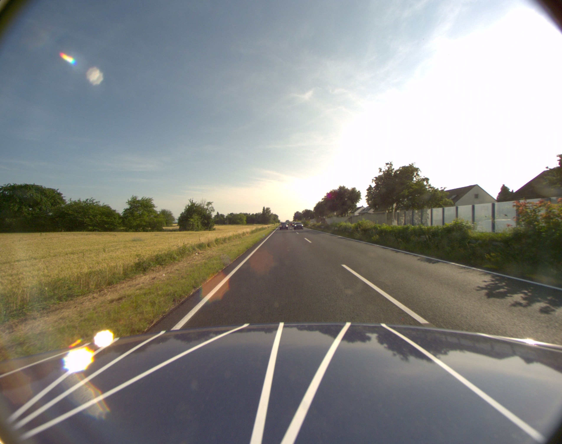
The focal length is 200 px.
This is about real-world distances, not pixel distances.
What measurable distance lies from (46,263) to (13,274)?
2759 millimetres

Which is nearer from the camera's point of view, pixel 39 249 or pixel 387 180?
pixel 39 249

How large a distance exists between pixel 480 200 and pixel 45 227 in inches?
4007

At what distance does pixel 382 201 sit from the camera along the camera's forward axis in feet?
146

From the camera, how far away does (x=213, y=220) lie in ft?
173

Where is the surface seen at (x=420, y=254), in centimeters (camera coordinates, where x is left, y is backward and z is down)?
(-639, -910, 140)

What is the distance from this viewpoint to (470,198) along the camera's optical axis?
46444mm

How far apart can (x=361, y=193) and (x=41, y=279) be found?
80.7 meters

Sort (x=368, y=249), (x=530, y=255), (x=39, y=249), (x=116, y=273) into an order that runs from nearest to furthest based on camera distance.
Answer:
(x=530, y=255) → (x=116, y=273) → (x=368, y=249) → (x=39, y=249)

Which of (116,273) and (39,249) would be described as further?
(39,249)

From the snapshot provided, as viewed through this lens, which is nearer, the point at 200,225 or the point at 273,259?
the point at 273,259

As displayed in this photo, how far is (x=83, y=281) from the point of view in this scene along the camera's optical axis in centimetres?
719

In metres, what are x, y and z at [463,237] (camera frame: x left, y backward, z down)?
(-7.29, -7.93, 0.54)

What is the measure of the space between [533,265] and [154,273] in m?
14.0

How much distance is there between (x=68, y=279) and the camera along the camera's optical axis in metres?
6.67

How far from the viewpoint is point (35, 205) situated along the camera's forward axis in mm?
43265

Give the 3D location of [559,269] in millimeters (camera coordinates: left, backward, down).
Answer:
(-7236, -5149, 1183)

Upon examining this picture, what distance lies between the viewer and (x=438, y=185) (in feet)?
110

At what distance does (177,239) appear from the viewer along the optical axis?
949 inches

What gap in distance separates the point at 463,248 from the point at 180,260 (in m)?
14.6

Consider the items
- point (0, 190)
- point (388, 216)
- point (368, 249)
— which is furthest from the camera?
point (0, 190)

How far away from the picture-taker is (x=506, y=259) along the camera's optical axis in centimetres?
619

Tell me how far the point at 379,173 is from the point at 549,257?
48.4 m
